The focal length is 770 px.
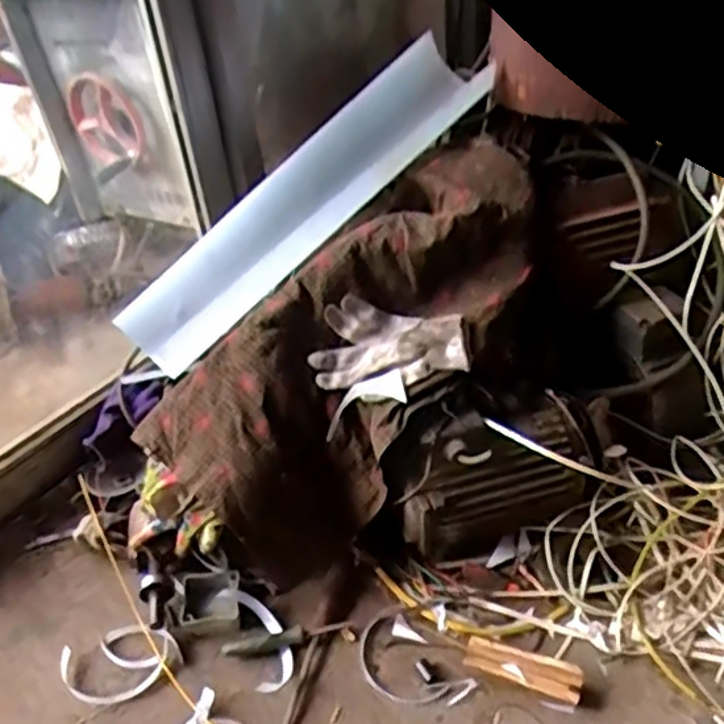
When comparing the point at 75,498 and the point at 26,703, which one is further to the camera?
the point at 75,498

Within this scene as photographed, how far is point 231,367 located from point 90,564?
371mm

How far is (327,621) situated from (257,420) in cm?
27.5

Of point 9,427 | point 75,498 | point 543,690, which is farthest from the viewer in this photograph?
point 9,427

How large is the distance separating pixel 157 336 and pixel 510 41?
25.15 inches

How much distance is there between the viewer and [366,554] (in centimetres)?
100.5

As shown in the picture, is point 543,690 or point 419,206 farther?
point 419,206

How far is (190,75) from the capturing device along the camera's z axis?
3.461 feet

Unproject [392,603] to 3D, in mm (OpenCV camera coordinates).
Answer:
(40, 309, 981)

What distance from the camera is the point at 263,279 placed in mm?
1024

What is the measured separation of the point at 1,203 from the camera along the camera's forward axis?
3.617 feet

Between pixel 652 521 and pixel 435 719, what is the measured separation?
0.381m

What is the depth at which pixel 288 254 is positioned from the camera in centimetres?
102.9

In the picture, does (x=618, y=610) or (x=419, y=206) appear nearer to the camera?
(x=618, y=610)

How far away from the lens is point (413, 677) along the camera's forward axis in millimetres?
908

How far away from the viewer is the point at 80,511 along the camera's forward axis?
1114mm

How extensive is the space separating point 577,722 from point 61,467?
2.573 feet

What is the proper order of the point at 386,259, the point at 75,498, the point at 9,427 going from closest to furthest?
the point at 386,259 → the point at 75,498 → the point at 9,427

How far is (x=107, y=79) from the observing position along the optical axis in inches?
48.59

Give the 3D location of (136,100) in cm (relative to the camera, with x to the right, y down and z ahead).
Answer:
(-36.8, -42.6, 125.2)

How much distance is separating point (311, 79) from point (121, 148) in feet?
1.169

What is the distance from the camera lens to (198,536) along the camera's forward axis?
3.039ft

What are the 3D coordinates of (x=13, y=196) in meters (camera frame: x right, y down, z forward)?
(-0.509, -0.242, 1.122)
